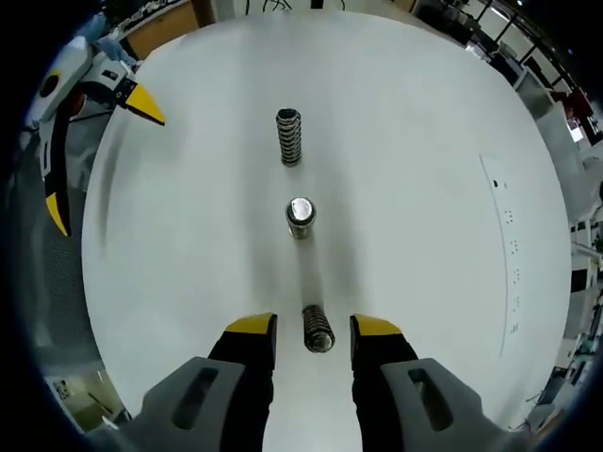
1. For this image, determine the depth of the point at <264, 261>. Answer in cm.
I'd say 14.7 centimetres.
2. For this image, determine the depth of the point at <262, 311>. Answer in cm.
I'd say 14.0 centimetres.
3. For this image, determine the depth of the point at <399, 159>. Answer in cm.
I'd say 16.8 centimetres.
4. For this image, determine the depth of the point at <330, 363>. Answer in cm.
I'd say 13.6 centimetres.
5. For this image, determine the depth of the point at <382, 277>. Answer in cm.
I'd say 14.9 centimetres.
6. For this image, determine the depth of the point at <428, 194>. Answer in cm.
I'd say 16.4 centimetres.
